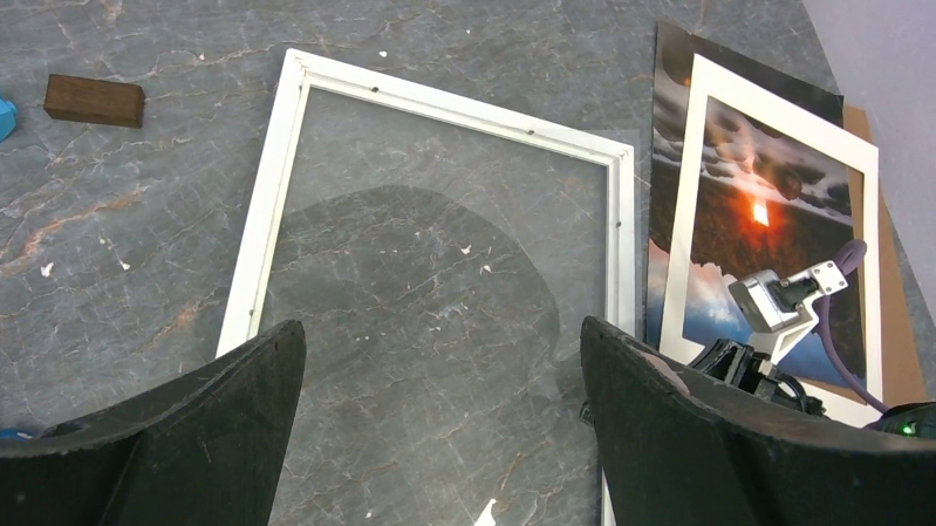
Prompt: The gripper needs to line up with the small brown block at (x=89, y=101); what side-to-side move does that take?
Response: Left: 26.2 centimeters.

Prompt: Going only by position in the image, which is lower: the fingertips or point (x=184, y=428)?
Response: Point (x=184, y=428).

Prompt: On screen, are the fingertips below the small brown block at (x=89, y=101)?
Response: Yes.

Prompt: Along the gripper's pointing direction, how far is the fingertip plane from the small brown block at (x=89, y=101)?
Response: Roughly 25.3 centimeters.

